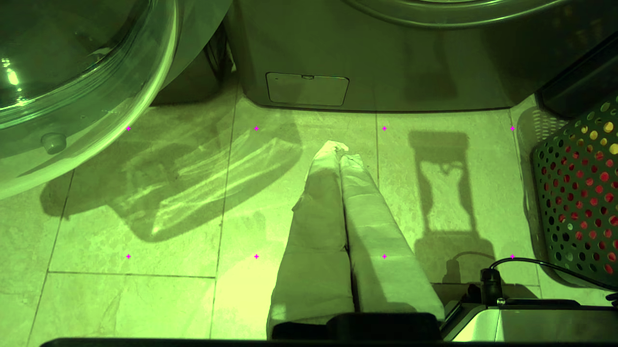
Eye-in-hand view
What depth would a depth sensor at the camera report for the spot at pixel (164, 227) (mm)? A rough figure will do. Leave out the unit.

655

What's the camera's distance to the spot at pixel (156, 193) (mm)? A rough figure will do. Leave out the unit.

674

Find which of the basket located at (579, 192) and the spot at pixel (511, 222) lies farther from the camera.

spot at pixel (511, 222)

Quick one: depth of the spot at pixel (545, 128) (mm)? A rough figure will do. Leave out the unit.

757

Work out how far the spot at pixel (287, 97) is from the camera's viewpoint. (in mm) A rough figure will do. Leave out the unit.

683

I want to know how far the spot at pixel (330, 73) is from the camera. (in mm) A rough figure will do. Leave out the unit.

596

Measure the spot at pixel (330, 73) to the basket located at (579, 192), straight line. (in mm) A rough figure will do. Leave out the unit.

511

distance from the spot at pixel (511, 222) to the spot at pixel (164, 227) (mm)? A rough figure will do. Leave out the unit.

746

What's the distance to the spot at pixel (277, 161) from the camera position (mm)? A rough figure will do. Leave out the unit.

707

